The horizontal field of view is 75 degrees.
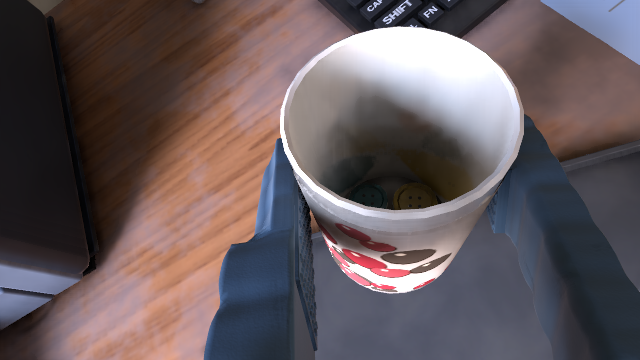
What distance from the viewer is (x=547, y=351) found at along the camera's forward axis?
0.779 feet

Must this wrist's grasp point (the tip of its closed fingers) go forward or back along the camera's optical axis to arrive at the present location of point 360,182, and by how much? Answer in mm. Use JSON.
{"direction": "forward", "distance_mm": 41}

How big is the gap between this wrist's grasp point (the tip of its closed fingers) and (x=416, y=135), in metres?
0.057

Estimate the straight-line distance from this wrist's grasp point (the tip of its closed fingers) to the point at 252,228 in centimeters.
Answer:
14.1

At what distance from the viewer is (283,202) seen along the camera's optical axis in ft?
0.491

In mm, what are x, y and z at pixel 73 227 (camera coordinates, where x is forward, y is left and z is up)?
(349, 204, -39)

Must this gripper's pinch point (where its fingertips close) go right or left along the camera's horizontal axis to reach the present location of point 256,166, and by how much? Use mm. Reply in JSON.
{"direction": "left", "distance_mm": 45}

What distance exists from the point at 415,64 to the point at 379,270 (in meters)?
0.086

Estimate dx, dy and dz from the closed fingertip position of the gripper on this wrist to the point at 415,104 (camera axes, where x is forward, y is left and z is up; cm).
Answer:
(-1.4, -5.0, 2.8)

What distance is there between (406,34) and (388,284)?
0.110m

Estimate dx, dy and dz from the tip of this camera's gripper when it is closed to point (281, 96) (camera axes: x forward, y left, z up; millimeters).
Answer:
(165, 26, 67)

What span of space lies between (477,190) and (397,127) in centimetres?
8.9

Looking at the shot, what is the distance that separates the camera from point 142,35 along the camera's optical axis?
18.09 inches

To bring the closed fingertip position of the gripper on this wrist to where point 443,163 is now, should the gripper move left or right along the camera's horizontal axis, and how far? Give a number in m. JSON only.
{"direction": "right", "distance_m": 0.069}

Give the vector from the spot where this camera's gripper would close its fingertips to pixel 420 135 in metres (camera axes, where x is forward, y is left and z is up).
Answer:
(0.002, -0.057, 0.015)

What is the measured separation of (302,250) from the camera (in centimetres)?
13.4

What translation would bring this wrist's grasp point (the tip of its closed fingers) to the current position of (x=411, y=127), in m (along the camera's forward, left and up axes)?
(0.001, -0.052, 0.019)

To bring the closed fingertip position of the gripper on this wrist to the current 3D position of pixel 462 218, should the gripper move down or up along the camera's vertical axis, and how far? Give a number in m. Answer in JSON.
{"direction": "down", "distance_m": 0.018}

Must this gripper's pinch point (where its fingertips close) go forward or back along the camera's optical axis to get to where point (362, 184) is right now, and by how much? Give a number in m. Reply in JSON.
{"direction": "forward", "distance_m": 0.037}

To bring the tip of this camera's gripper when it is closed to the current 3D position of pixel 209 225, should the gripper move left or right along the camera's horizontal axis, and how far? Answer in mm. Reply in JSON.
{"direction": "left", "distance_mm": 83}
